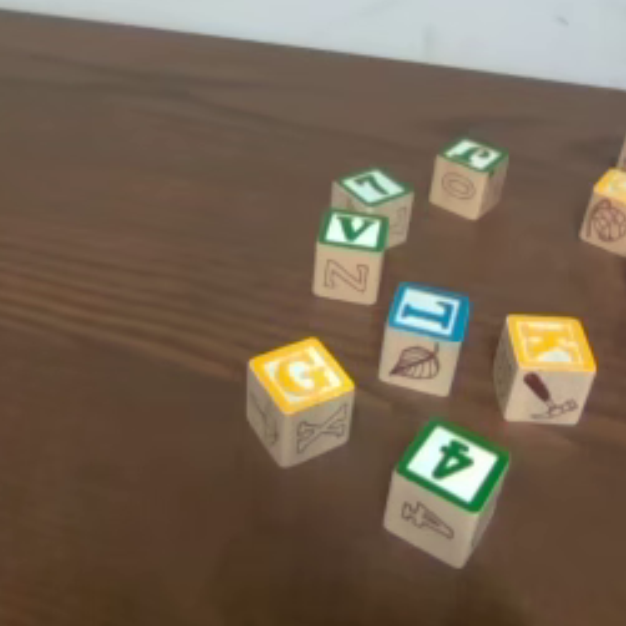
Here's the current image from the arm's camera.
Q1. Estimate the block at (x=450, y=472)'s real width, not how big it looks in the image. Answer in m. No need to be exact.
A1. 0.03 m

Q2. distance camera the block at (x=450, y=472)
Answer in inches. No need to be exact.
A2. 10 in

